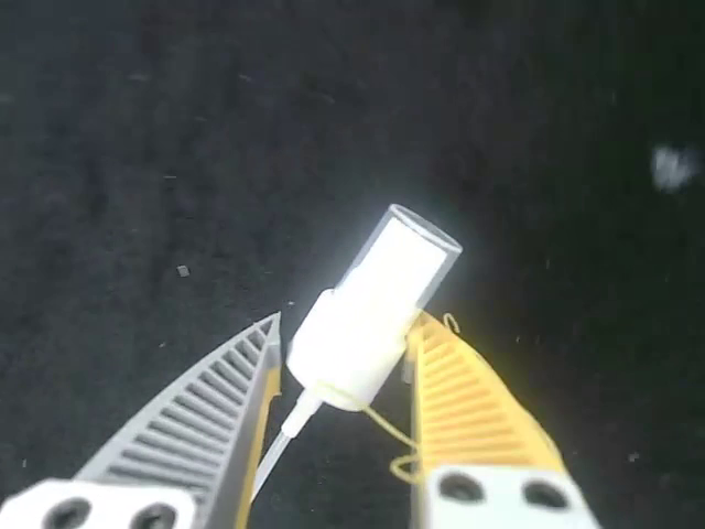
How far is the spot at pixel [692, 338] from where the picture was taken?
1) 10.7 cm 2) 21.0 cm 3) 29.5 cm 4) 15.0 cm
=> 4)
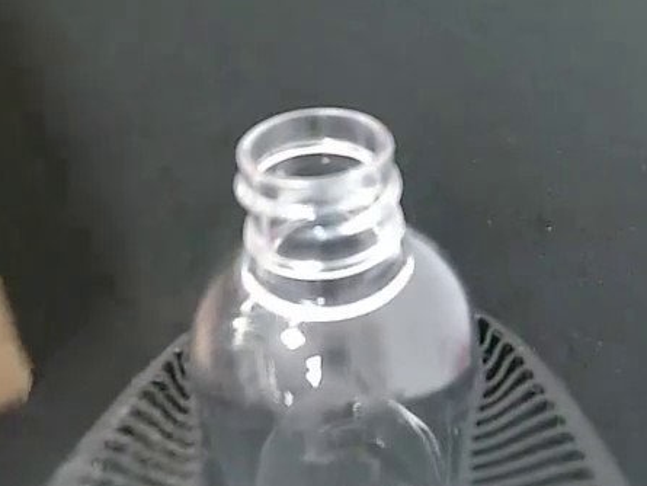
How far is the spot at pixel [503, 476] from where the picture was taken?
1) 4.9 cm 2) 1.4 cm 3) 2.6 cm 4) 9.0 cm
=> 4)
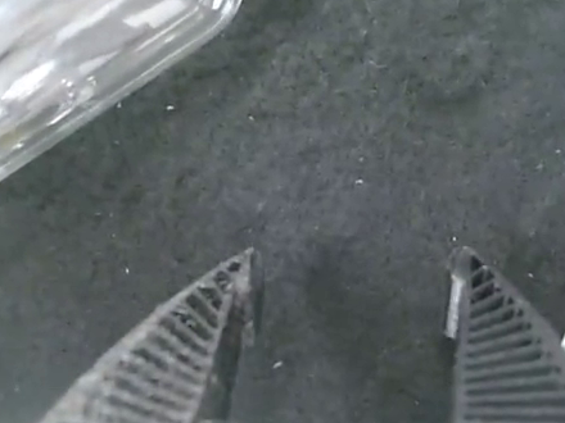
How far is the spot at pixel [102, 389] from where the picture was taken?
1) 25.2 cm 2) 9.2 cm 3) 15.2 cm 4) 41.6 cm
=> 2)
